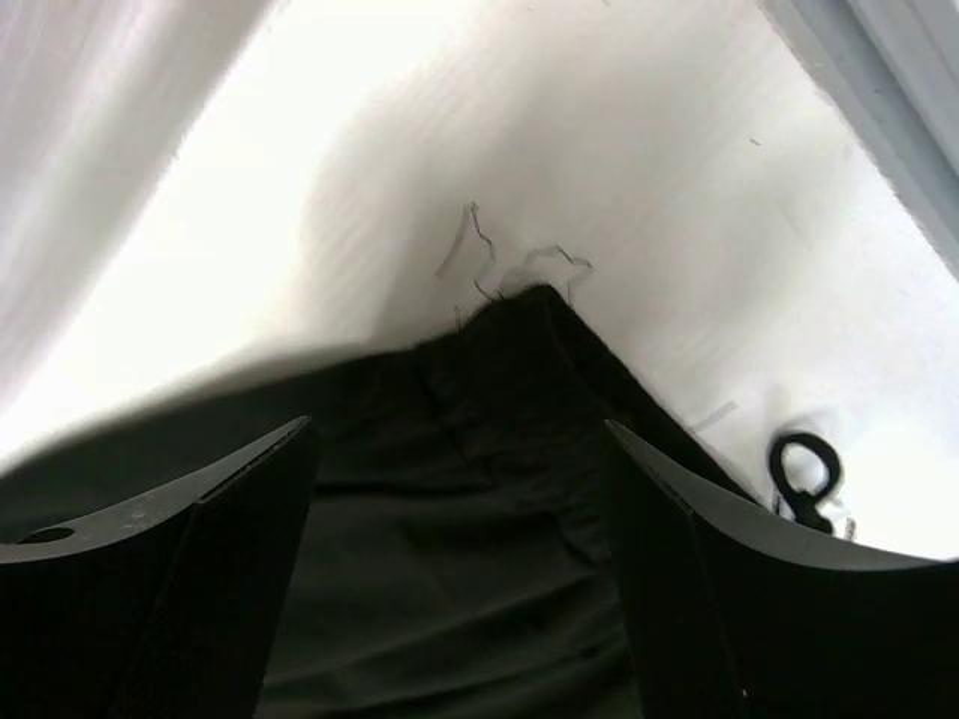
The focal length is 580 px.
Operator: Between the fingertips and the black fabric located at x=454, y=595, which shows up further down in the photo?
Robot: the black fabric located at x=454, y=595
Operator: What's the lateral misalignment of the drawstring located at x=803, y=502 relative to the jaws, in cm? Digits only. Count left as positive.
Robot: -11.8
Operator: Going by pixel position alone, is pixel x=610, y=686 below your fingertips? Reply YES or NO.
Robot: YES
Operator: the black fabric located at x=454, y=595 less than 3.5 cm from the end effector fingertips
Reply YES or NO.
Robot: NO
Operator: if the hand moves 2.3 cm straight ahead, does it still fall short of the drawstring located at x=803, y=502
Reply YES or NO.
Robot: NO
